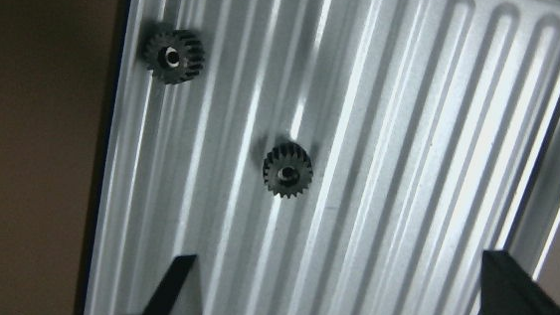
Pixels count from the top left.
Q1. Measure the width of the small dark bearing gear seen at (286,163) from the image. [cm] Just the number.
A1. 2.2

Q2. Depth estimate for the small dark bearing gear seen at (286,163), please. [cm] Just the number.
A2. 19.6

